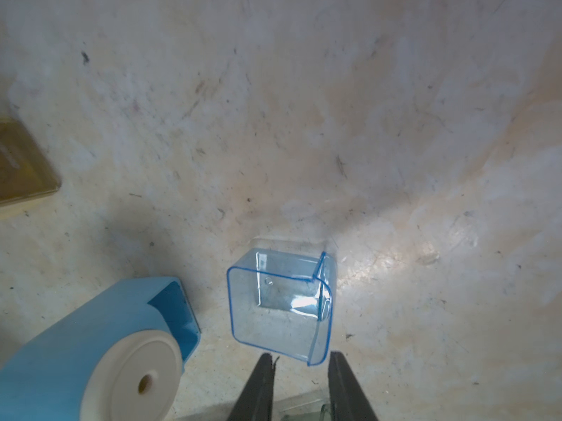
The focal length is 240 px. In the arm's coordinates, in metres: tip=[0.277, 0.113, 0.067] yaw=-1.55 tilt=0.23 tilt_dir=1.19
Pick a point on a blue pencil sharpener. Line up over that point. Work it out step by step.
Blue pencil sharpener: pixel (89, 350)
Going straight down, the gripper lands at: (321, 279)
Gap right in the picture ≈ -0.102 m
Gap up in the picture ≈ -0.015 m
Picture right, in the arm's axes = (cos(yaw), sin(yaw)) = (cos(-1.55), sin(-1.55)) = (0.021, -1.000)
Picture up, in the arm's axes = (-sin(yaw), cos(yaw)) = (1.000, 0.021)
Move = gap right * picture right + gap up * picture up = -0.102 * (0.021, -1.000) + (-0.015) * (1.000, 0.021) = (-0.017, 0.102) m
Goal = tip + move = (0.277, 0.113) + (-0.017, 0.102) = (0.260, 0.215) m
Length of the move = sqrt((-0.017)^2 + 0.102^2) = 0.103 m
Lined up to begin with (within 0.02 m)? 0.103 >= 0.02, so no
